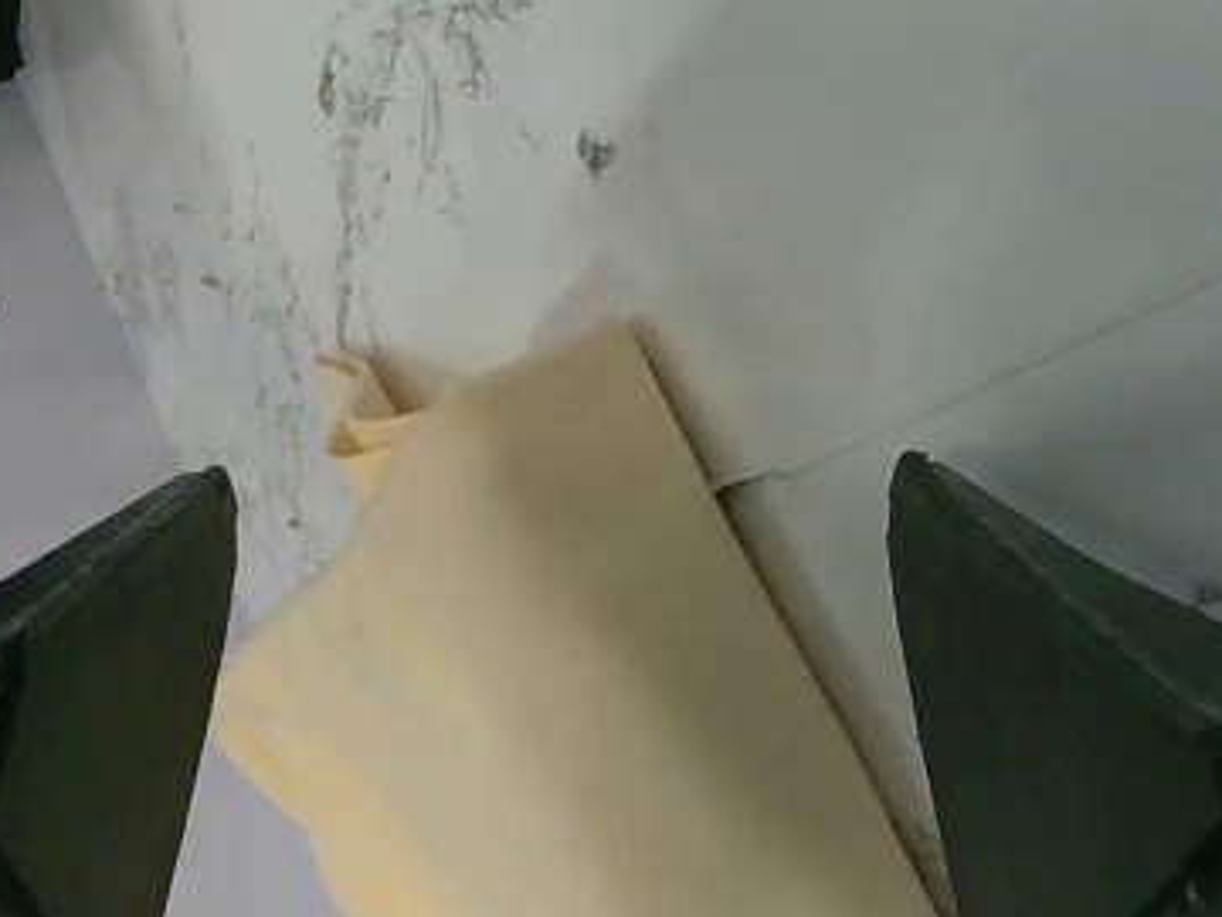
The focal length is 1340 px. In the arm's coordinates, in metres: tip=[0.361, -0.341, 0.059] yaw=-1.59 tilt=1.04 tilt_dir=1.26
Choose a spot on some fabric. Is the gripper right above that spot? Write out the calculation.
Fabric: pixel (548, 738)
Spot straight below the gripper: (837, 375)
Error right in the image ≈ -0.011 m
Error up in the image ≈ -0.059 m
Image right, in the arm's axes = (cos(yaw), sin(yaw)) = (cos(-1.59), sin(-1.59)) = (-0.019, -1.000)
Image up, in the arm's axes = (-sin(yaw), cos(yaw)) = (1.000, -0.019)
Move = error right · image right + error up · image up = -0.011 · (-0.019, -1.000) + (-0.059) · (1.000, -0.019) = (-0.059, 0.012) m
Goal = tip + move = (0.361, -0.341) + (-0.059, 0.012) = (0.302, -0.329) m
Length of the move = √((-0.059)² + 0.012²) = 0.060 m
Lined up (within 0.02 m)? 0.060 ≥ 0.02, so no
